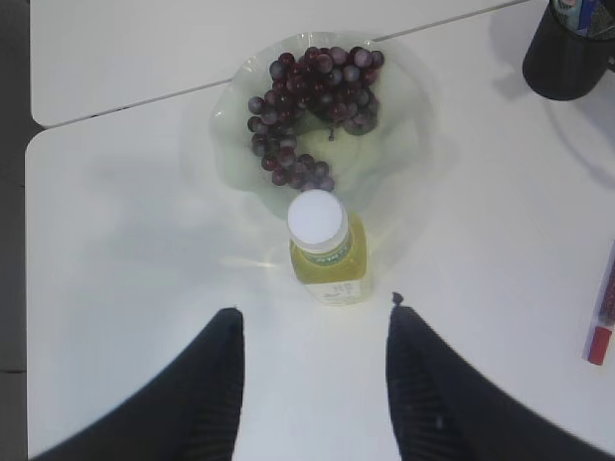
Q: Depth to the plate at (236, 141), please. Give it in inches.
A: Depth: 21.3 inches.
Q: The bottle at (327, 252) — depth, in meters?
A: Approximately 0.337 meters.
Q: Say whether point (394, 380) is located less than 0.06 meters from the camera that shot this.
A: no
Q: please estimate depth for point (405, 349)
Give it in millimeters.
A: It's 99 millimeters away.
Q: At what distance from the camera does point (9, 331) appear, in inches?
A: Around 40.5 inches.
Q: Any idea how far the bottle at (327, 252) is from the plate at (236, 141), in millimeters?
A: Roughly 251 millimeters.
